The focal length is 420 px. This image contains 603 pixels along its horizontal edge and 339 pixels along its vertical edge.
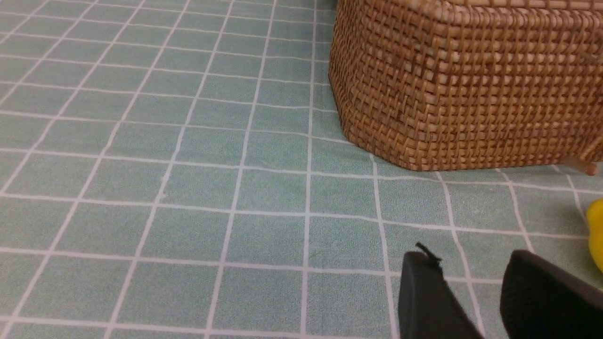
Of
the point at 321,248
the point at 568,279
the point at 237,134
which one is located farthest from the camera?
the point at 237,134

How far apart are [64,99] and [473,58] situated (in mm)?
314

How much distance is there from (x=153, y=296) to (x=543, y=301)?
186 millimetres

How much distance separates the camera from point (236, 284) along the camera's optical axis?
232 mm

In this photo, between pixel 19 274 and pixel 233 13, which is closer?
pixel 19 274

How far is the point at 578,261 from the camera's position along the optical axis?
258 millimetres

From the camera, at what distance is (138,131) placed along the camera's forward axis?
32.8 cm

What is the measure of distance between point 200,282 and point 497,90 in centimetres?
21.5

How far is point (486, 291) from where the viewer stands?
0.783ft

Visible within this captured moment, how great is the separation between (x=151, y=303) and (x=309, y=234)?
97 millimetres

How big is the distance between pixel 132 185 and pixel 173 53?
19.0cm

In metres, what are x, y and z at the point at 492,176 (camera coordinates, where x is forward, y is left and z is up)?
(0.313, -0.138, -0.001)

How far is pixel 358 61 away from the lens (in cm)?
30.0

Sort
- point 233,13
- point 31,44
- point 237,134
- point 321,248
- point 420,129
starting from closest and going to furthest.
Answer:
point 321,248 < point 420,129 < point 237,134 < point 31,44 < point 233,13

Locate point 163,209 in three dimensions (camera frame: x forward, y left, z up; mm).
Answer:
(269, 89, -22)

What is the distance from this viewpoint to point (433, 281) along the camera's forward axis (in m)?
0.095

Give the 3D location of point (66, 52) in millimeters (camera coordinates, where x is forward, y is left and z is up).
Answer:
(410, 228, 117)

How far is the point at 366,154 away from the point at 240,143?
9.6 cm

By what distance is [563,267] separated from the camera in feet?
0.835

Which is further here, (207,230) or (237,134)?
(237,134)

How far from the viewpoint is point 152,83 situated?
380mm

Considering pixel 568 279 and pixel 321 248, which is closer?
pixel 568 279

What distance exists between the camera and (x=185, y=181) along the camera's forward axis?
290 millimetres
